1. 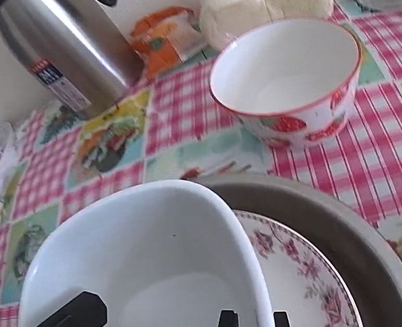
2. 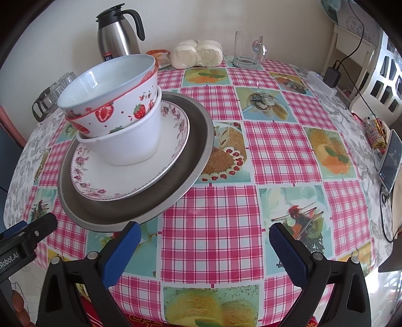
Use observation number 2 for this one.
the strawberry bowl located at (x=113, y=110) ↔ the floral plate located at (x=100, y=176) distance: 11.0 centimetres
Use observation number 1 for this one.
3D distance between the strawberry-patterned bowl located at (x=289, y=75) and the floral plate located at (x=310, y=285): 19.6 centimetres
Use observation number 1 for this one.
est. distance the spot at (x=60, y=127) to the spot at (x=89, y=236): 39.8 centimetres
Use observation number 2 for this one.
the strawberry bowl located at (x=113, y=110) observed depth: 10.4 centimetres
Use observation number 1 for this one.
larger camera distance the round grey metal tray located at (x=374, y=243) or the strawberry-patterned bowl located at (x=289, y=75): the strawberry-patterned bowl
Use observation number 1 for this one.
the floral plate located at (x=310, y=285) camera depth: 14.7 centimetres
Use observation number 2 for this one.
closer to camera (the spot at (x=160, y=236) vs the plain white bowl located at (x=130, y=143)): the plain white bowl located at (x=130, y=143)
